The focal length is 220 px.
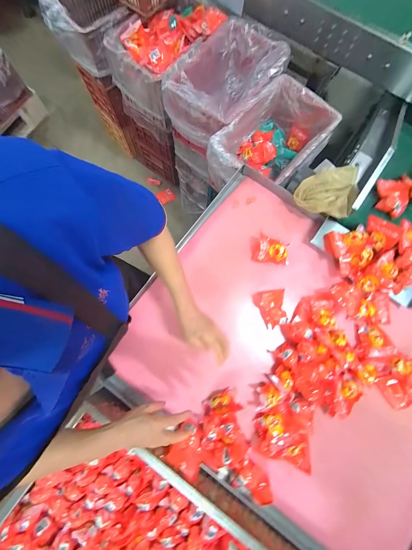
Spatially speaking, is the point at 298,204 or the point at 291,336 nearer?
the point at 291,336

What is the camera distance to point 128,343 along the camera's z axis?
0.628m

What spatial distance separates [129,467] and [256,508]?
354 mm

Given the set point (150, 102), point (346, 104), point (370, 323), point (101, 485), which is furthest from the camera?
point (346, 104)

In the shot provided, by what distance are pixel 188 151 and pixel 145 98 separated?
11.22 inches

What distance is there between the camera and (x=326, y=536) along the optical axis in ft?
2.069

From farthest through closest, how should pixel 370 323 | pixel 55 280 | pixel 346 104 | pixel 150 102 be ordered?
1. pixel 346 104
2. pixel 150 102
3. pixel 370 323
4. pixel 55 280

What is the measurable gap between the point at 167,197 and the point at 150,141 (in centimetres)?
38.8

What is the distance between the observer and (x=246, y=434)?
0.613 metres

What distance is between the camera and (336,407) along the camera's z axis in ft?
1.952

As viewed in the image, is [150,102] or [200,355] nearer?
[200,355]

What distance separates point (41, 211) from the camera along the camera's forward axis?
154 millimetres

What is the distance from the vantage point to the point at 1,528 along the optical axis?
0.531 meters

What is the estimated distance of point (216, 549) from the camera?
54.2 cm

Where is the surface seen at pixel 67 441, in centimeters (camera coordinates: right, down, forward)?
(-24.7, 29.7, 39.1)

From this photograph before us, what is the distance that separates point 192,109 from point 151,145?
23.19 inches

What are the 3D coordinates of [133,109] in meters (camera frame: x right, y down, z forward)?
(-0.382, -0.878, 1.160)

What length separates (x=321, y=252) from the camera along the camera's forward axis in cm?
71.7

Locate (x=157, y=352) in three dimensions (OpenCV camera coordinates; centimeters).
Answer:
(-14.3, 22.5, 64.1)

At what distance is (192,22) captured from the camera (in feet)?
2.950

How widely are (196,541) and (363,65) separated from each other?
1.690 metres

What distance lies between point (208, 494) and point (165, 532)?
0.557 feet
